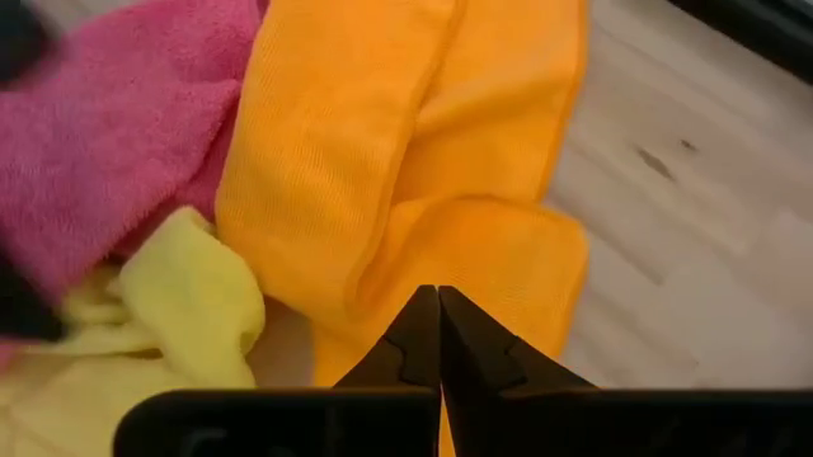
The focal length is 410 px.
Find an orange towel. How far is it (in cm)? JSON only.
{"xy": [410, 94], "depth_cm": 23.5}
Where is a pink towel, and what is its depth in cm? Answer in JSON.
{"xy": [117, 121], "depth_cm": 24.7}
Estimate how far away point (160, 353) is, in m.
0.215
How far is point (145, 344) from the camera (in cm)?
21.3
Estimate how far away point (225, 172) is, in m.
0.234
